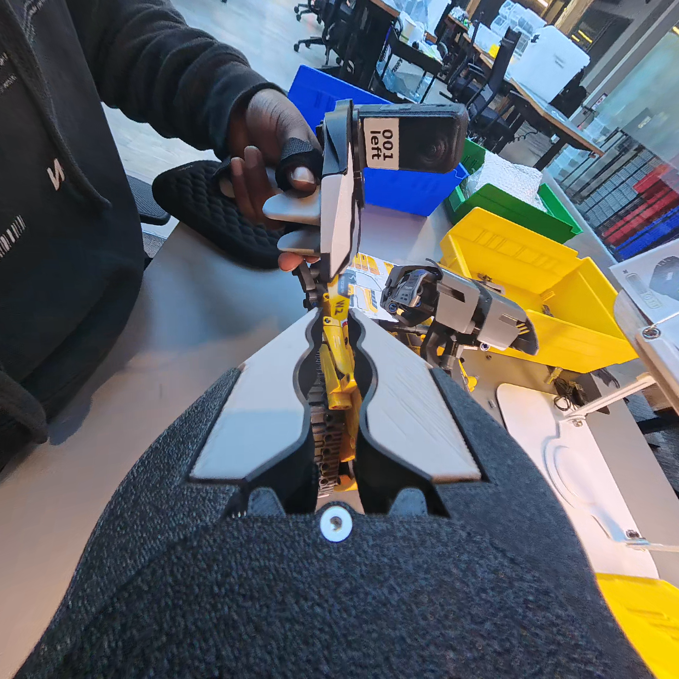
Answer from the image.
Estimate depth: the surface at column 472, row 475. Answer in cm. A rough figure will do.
6
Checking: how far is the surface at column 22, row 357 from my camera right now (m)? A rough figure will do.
0.16
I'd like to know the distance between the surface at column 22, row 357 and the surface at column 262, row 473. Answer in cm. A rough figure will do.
19
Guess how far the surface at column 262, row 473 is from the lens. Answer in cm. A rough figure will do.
6
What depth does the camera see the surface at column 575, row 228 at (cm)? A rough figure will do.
64
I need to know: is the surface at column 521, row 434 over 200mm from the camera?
yes
